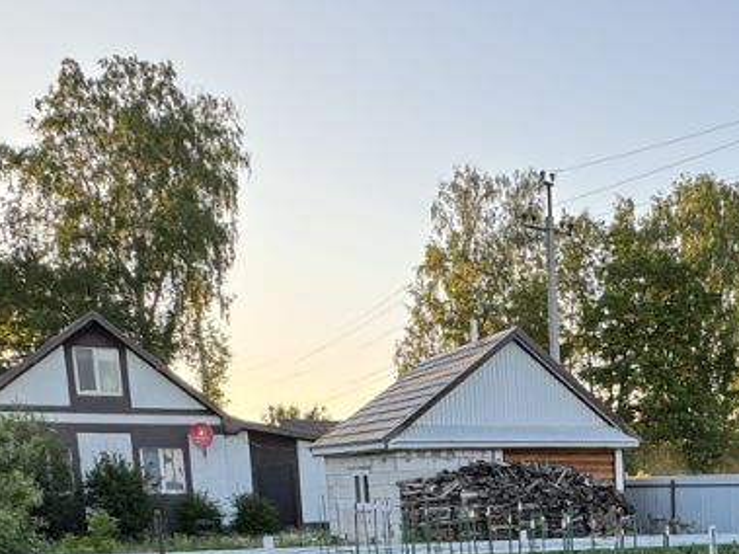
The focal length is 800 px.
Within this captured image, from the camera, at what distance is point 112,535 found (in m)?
18.2

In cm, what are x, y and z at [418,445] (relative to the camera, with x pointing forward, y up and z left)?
(1551, -314, -103)

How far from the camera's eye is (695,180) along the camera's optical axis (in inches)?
991

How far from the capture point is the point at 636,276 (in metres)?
23.7

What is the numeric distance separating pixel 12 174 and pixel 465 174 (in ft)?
38.8

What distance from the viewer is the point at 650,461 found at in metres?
24.2

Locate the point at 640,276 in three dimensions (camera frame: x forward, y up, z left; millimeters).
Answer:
(23677, 187, -8167)

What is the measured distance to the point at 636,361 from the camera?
77.3 ft

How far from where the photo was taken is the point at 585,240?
85.8 ft

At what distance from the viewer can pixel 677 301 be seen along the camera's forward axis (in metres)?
23.3

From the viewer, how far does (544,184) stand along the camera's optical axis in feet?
75.4

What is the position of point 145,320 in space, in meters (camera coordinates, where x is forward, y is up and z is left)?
(26.87, -1.47, 5.42)

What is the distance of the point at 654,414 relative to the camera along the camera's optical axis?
76.6 ft
